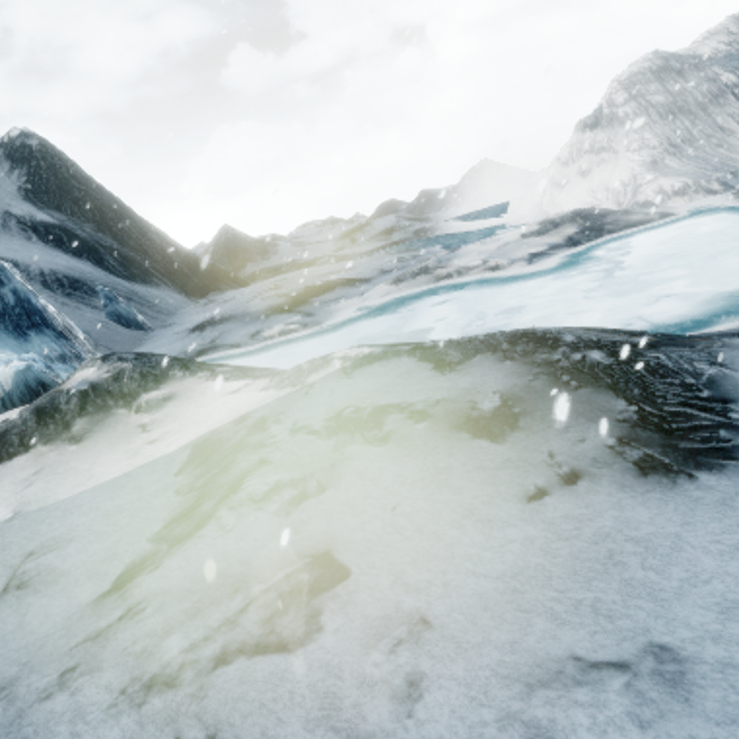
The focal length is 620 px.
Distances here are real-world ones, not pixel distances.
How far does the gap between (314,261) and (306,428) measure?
29341 mm

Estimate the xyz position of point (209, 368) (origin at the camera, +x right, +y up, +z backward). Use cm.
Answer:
(-252, 4, -945)

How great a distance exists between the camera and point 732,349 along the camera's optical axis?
6.49 meters

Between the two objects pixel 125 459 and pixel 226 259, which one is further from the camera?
pixel 226 259

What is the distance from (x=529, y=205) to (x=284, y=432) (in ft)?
79.9

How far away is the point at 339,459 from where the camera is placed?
5.34 m

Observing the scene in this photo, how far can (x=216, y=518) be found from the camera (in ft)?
16.3

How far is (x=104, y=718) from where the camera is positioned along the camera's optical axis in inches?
124

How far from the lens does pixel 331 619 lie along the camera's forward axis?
11.6ft

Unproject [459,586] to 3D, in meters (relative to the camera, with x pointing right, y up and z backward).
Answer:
(0.48, -1.19, -3.68)

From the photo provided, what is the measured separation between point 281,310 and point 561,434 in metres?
13.4

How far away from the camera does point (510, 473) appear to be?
4695mm

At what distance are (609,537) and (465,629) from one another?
3.66 feet

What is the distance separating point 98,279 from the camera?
876 inches

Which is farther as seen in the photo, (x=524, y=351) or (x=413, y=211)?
(x=413, y=211)

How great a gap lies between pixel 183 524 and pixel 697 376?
461 centimetres

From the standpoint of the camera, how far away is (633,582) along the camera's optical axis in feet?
11.5

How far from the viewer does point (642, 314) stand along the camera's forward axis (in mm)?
10353

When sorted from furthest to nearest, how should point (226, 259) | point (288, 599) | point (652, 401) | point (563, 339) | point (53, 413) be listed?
1. point (226, 259)
2. point (53, 413)
3. point (563, 339)
4. point (652, 401)
5. point (288, 599)

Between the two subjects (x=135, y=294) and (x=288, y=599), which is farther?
(x=135, y=294)

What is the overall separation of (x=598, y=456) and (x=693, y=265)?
9.48 m

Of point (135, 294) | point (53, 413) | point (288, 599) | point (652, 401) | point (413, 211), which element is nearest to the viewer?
point (288, 599)

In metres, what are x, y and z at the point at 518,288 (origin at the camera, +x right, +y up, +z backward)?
(3.28, 1.89, -14.53)
